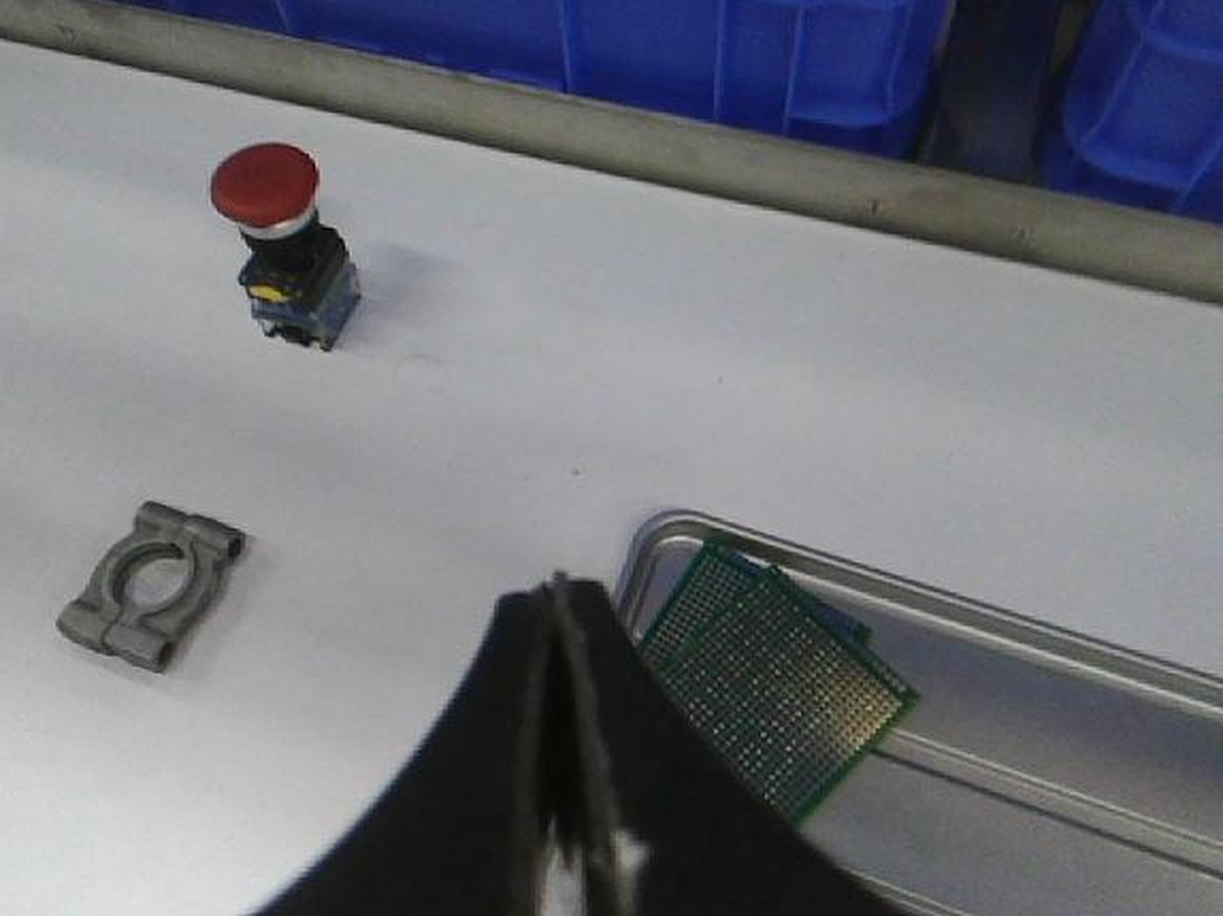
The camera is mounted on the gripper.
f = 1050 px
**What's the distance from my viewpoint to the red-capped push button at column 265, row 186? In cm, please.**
Close to 36.8 cm.

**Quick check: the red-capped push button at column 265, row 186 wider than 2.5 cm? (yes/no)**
Yes

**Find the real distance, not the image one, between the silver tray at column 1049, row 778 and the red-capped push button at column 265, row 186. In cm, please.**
About 31.1 cm, straight-line.

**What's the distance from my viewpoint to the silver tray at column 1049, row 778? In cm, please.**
Maybe 30.7 cm.

